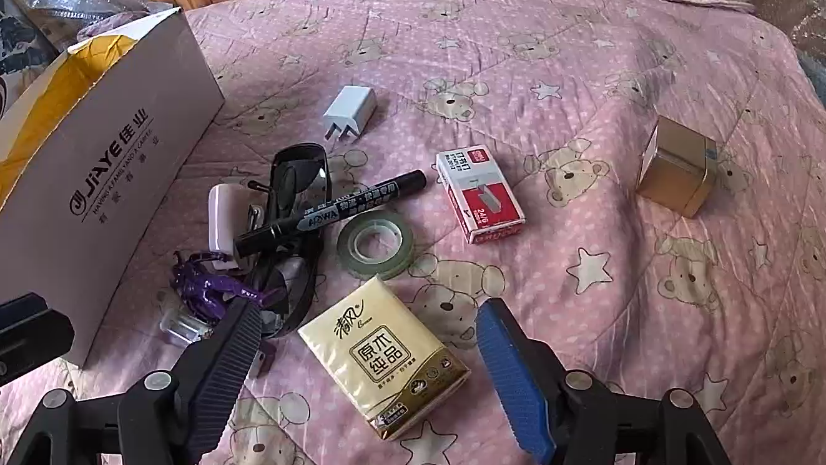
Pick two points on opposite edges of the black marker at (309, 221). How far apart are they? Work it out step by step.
Actual size ≈ 13.1 cm
Opposite edges: (236, 250), (424, 176)
Size in pixels = √((424 - 236)² + (250 - 176)²) = 202 px
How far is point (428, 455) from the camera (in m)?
0.161
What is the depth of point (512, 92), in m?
0.316
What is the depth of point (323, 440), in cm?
17.5
